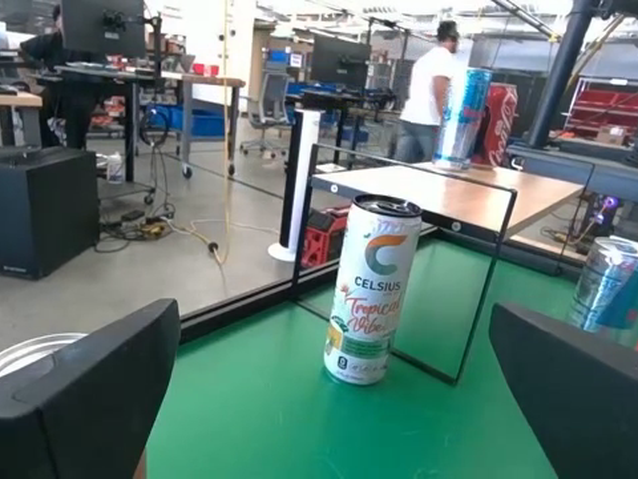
Say which is more distant from the camera: the point at (142, 121) or the point at (234, 342).
point at (142, 121)

Tell me the distance from the viewpoint to the point at (241, 254). (Unit: cm) Digits only.
255

Can you tell me which is farther away, the point at (225, 246) or the point at (346, 65)?
point at (346, 65)

